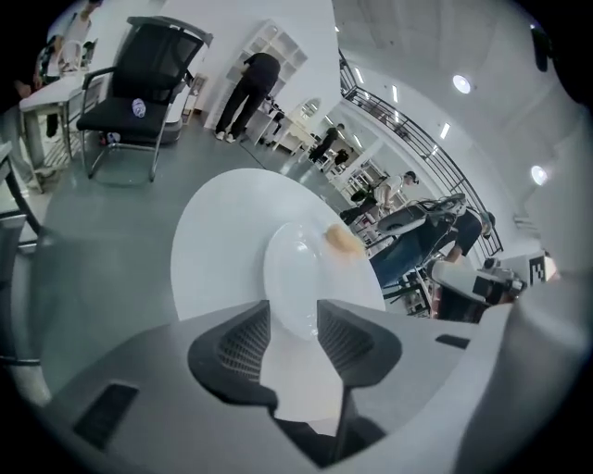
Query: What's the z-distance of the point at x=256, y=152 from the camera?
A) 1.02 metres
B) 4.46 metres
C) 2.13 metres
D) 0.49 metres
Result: C
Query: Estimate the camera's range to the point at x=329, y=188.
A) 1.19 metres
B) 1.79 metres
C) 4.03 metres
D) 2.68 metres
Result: C
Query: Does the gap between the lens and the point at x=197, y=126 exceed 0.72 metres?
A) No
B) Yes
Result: B
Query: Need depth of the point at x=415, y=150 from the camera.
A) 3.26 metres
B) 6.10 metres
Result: A
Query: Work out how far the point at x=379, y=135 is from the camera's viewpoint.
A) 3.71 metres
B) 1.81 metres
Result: A
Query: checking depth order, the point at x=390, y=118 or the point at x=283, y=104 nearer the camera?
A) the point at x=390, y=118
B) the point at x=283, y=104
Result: B
